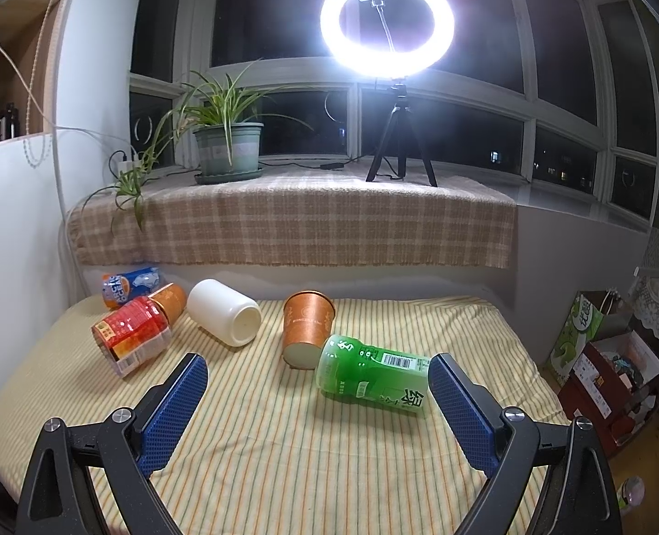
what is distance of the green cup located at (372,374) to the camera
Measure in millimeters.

264 millimeters

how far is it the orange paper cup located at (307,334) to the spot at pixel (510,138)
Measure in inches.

54.3 inches

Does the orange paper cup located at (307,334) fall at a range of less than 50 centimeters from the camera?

yes

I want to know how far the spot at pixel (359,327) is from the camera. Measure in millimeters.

415 millimeters

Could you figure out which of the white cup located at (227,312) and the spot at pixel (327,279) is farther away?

the spot at pixel (327,279)

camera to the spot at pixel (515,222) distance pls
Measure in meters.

0.444 meters

